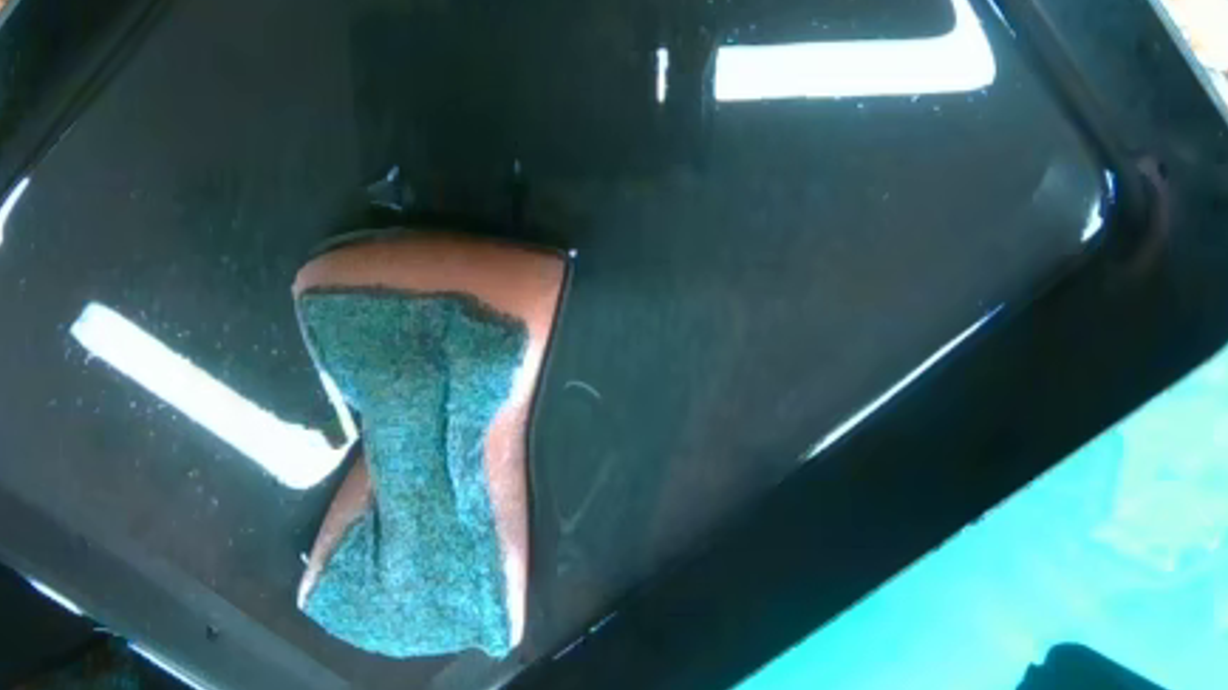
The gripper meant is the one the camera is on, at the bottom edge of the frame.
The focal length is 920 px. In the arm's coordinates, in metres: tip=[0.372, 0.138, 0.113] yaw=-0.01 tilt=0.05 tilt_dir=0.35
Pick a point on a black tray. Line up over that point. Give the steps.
Black tray: at (785, 74)
Going straight down, the gripper lands at: (556, 321)
Gap right in the image ≈ 0.046 m
Gap up in the image ≈ 0.045 m
Image right, in the arm's axes = (cos(yaw), sin(yaw)) = (cos(-0.01), sin(-0.01)) = (1.000, -0.010)
Image up, in the arm's axes = (-sin(yaw), cos(yaw)) = (0.010, 1.000)
Move = gap right × image right + gap up × image up = 0.046 × (1.000, -0.010) + 0.045 × (0.010, 1.000) = (0.046, 0.045) m
New position = tip + move = (0.372, 0.138) + (0.046, 0.045) = (0.418, 0.183) m
Length of the move = √(0.046² + 0.045²) = 0.064 m
Lined up already (within 0.02 m)? 0.064 ≥ 0.02, so no
